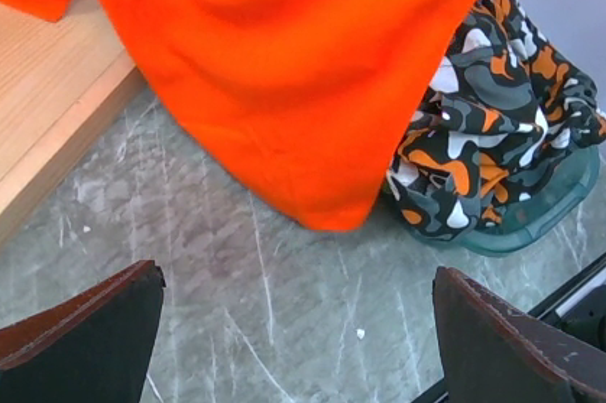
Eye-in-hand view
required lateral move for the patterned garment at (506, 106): right
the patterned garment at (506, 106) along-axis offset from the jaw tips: 28 centimeters
